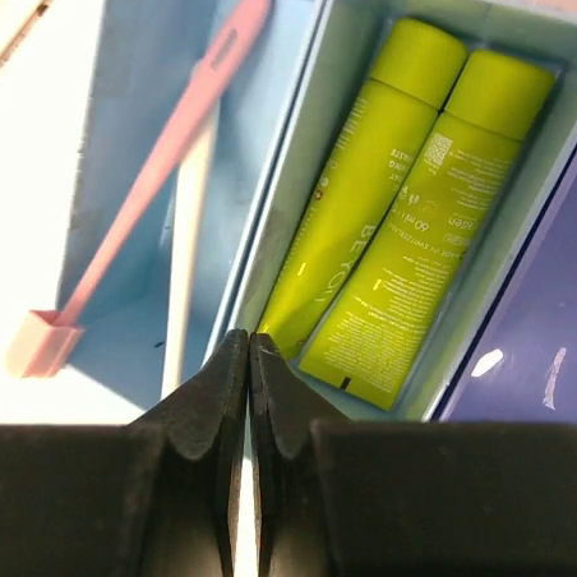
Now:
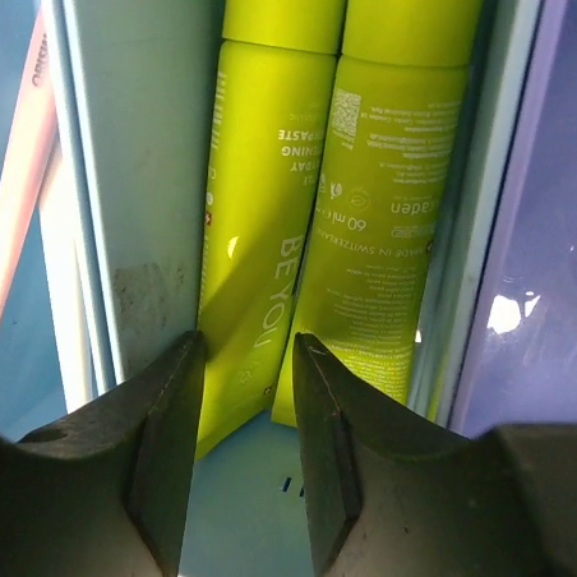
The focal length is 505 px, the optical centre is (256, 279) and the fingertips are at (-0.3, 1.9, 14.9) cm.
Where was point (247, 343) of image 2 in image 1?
[311, 296]
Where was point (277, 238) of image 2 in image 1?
[361, 222]
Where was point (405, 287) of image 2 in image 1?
[439, 279]
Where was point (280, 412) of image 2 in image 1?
[309, 363]
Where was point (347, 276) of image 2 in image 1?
[402, 261]
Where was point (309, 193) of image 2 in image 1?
[392, 197]
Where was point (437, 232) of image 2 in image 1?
[469, 246]
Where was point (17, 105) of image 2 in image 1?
[191, 78]
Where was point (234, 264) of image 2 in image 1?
[328, 233]
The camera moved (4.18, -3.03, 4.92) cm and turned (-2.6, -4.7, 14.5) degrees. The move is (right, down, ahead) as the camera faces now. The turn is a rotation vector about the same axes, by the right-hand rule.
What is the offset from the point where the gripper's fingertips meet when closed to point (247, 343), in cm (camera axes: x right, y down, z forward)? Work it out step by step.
In image 1: (311, 296)
Lens distortion: small
With the camera's turn undone = (311, 296) rotated by (2.6, 4.7, -14.5) degrees = (353, 254)
Shift in x = 353 − 247 = 106 px
Pixels from centre = 353 − 256 = 97 px
Depth = (focal length × move right − pixels from centre × move ahead) ÷ shift = (505 × 4.18 − 97 × 4.92) ÷ 106 = (2110.9 − 477.24) ÷ 106 = 1633.66 ÷ 106 = 15.4 cm
Right of the camera = (x − centre x) × depth ÷ focal length = (247 − 256) × 15.4 ÷ 505 = -0.3 cm
Down from the camera = (y − centre y) × depth ÷ focal length = (343 − 279) × 15.4 ÷ 505 = 2.0 cm
From the fingertips = (right, down, depth) − fingertips = (-0.3, 2.0, 15.4) − (-0.3, 1.9, 14.9) = (0.0, 0.1, 0.5) cm
Between the fingers? yes
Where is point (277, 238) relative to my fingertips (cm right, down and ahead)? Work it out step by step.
In image 1: (361, 222)
Lens distortion: small
With the camera's turn undone = (361, 222) rotated by (2.6, 4.7, -14.5) degrees = (384, 167)
Shift in x = 384 − 277 = 107 px
Pixels from centre = 384 − 256 = 128 px
Depth = (focal length × move right − pixels from centre × move ahead) ÷ shift = (505 × 4.18 − 128 × 4.92) ÷ 107 = (2110.9 − 629.76) ÷ 107 = 1481.14 ÷ 107 = 13.8 cm
Right of the camera = (x − centre x) × depth ÷ focal length = (277 − 256) × 13.8 ÷ 505 = 0.6 cm
Down from the camera = (y − centre y) × depth ÷ focal length = (238 − 279) × 13.8 ÷ 505 = -1.1 cm
From the fingertips = (right, down, depth) − fingertips = (0.6, -1.1, 13.8) − (-0.3, 1.9, 14.9) = (0.9, -3.0, -1.1) cm
Between the fingers? no
